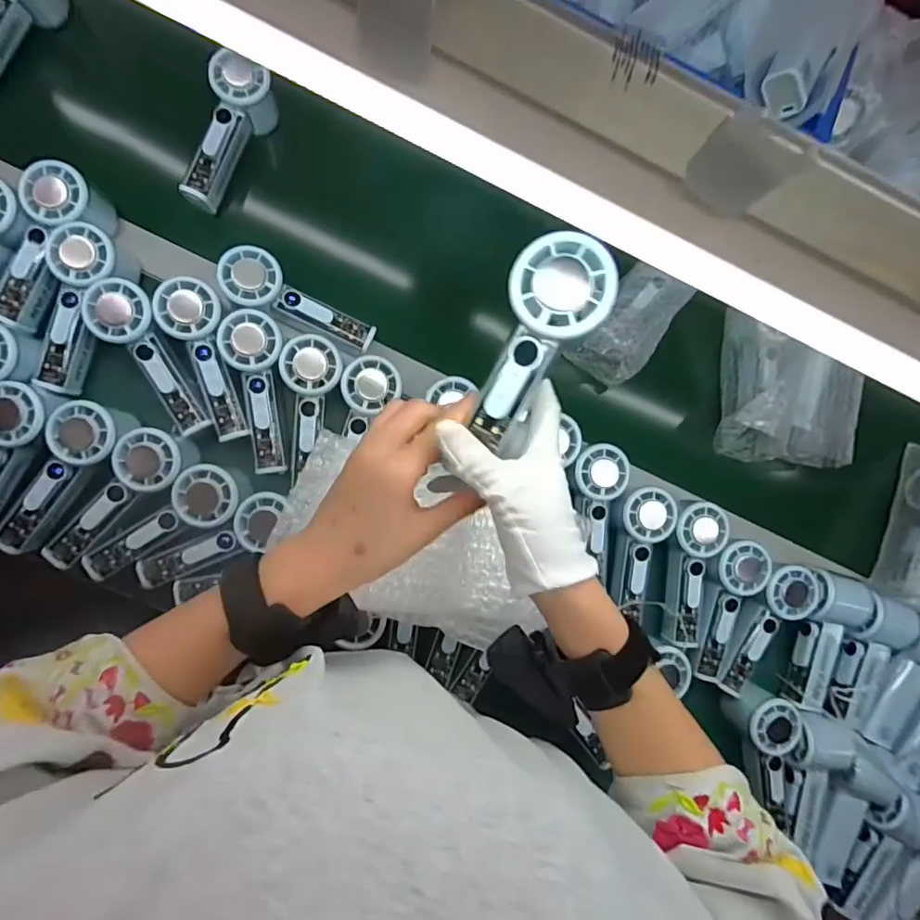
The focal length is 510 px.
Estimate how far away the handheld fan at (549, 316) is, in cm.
30.2
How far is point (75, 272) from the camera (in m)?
0.46
